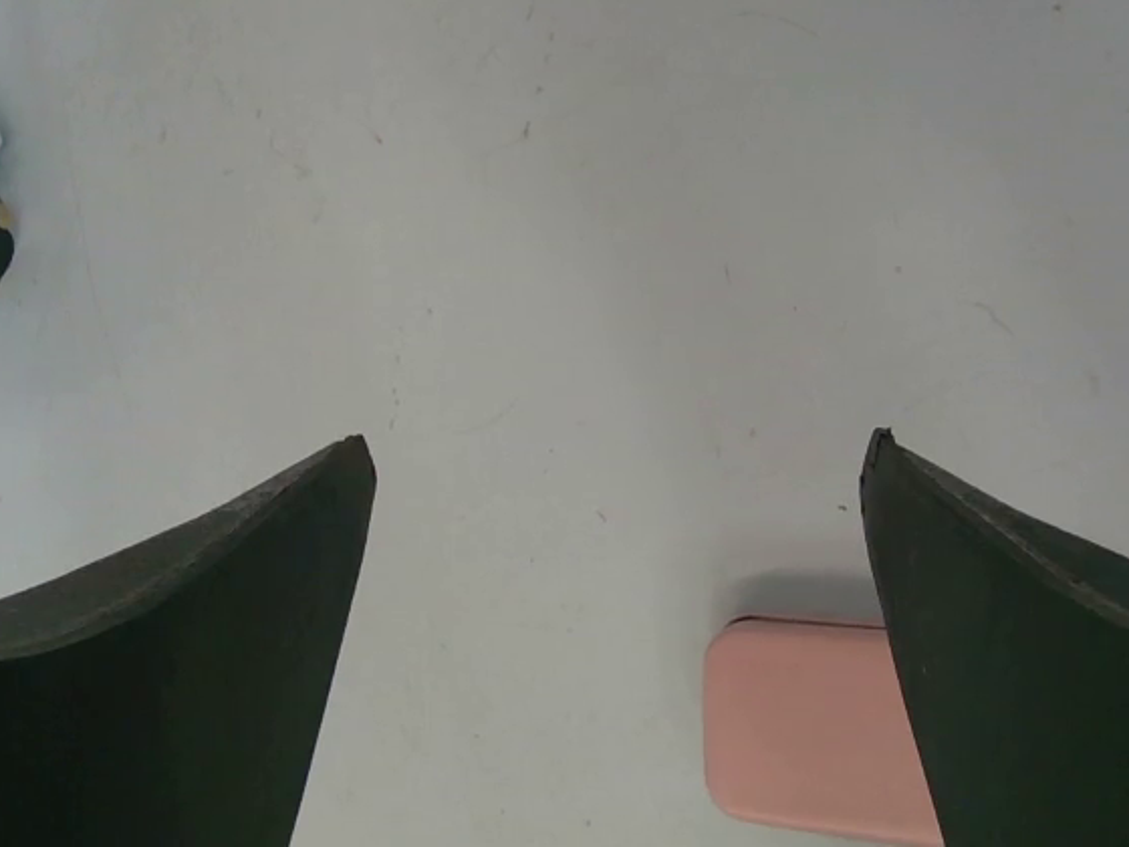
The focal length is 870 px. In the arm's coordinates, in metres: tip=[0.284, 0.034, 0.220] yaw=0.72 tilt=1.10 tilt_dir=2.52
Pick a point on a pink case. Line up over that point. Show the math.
Pink case: at (813, 767)
Spot straight below the gripper: (833, 483)
Offset right in the picture ≈ -0.005 m
Offset up in the picture ≈ -0.100 m
Picture right, in the arm's axes = (cos(yaw), sin(yaw)) = (cos(0.72), sin(0.72)) = (0.752, 0.659)
Picture up, in the arm's axes = (-sin(yaw), cos(yaw)) = (-0.659, 0.752)
Move = offset right × picture right + offset up × picture up = -0.005 × (0.752, 0.659) + (-0.100) × (-0.659, 0.752) = (0.062, -0.078) m
Target = tip + move = (0.284, 0.034) + (0.062, -0.078) = (0.346, -0.044) m
Distance to move = √(0.062² + (-0.078)²) = 0.100 m
Lined up before the move (within 0.02 m)? 0.100 ≥ 0.02, so no
